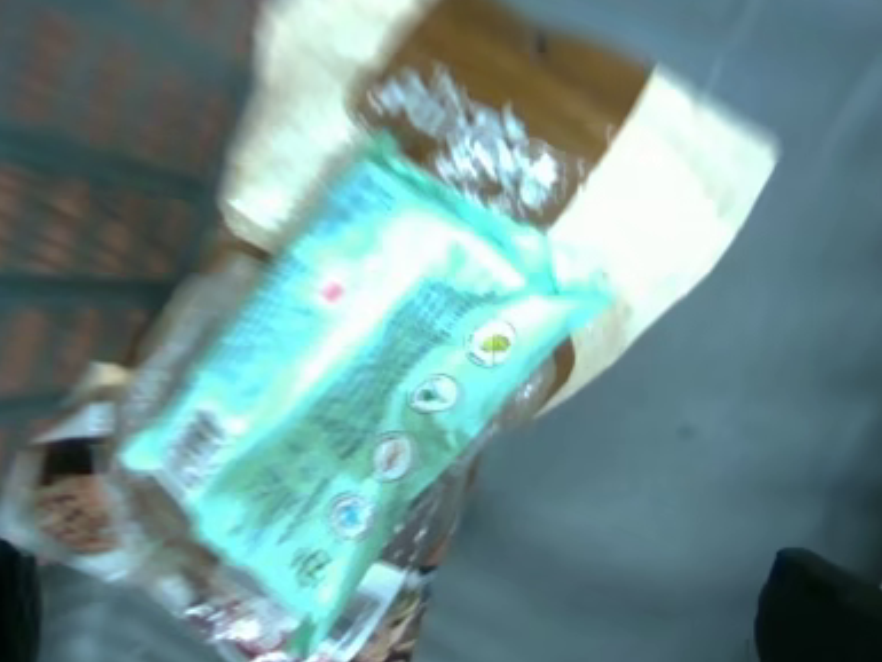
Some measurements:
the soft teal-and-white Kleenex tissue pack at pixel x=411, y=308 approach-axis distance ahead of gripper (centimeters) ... 10
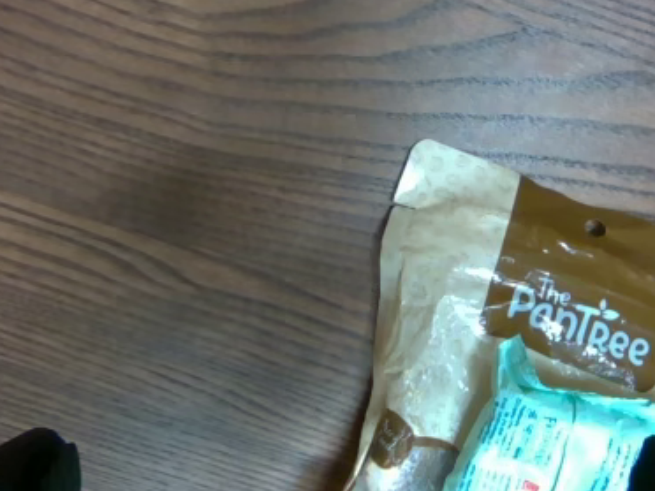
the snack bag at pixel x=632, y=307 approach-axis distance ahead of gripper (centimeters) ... 11
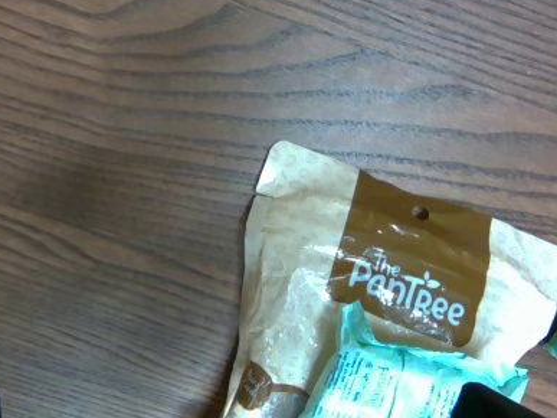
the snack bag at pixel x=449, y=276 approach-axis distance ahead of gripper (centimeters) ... 11
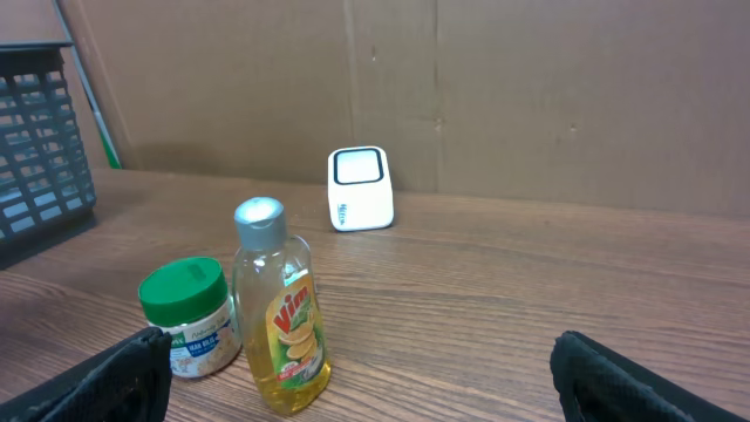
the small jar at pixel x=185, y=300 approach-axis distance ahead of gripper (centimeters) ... 16
